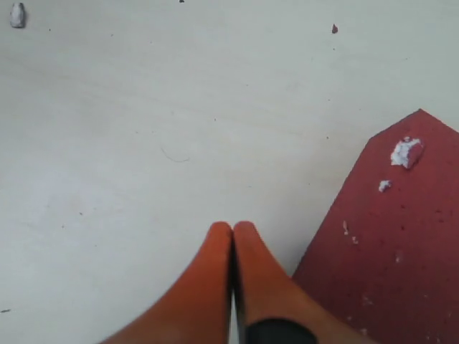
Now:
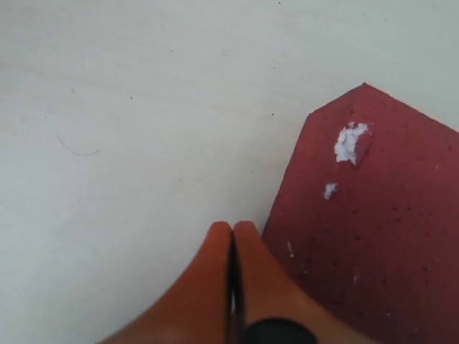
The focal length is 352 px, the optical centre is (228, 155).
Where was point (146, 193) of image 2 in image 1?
[223, 195]
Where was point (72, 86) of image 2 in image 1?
[172, 108]
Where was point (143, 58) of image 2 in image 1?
[225, 89]
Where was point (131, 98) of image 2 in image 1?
[215, 119]
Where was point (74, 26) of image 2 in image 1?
[176, 64]
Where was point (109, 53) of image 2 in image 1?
[200, 85]
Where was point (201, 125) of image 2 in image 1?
[269, 143]
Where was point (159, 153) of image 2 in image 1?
[234, 164]
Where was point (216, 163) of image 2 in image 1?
[280, 175]
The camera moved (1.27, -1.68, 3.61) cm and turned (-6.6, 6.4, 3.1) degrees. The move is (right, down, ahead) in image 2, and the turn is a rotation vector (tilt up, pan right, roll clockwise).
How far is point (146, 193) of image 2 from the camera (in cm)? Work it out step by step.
Same point in image 1: (223, 195)
Lens distortion: small
Without the rotation = (223, 195) rotated by (6.6, -6.4, -3.1) degrees = (185, 156)
Shift in x = 185 - 146 = 39 px
Pixels from centre = 185 - 228 = -43 px
Depth = (focal length × move right - pixels from centre × move ahead) / shift = (352 × 1.27 - (-43) × 3.61) / 39 = (447.04 - (-155.23)) / 39 = 602.27 / 39 = 15.4 cm
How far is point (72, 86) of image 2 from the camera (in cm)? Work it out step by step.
Same point in image 1: (172, 108)
Lens distortion: small
Without the rotation = (172, 108) rotated by (6.6, -6.4, -3.1) degrees = (125, 69)
Shift in x = 125 - 72 = 53 px
Pixels from centre = 125 - 228 = -103 px
Depth = (focal length × move right - pixels from centre × move ahead) / shift = (352 × 1.27 - (-103) × 3.61) / 53 = (447.04 - (-371.83)) / 53 = 818.87 / 53 = 15.5 cm
